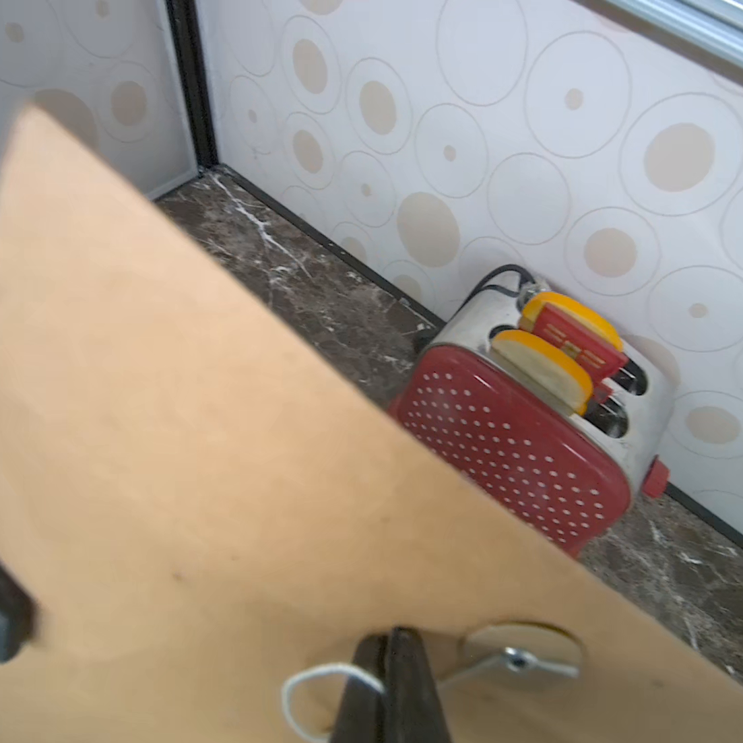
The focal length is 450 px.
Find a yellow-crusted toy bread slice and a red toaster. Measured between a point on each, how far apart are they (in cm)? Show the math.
Yellow-crusted toy bread slice: pixel (543, 372), depth ≈ 41.1 cm
Red toaster: pixel (512, 457), depth ≈ 45.2 cm
Gap in the image plane ≈ 7.8 cm
Depth gap = 45.2 − 41.1 = 4.1 cm
Straight-line distance = √(gap in the image plane² + depth gap²) = √(7.8² + 4.1²) = 8.8 cm
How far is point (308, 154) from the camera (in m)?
0.698
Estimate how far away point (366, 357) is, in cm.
64.7
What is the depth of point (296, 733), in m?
0.111
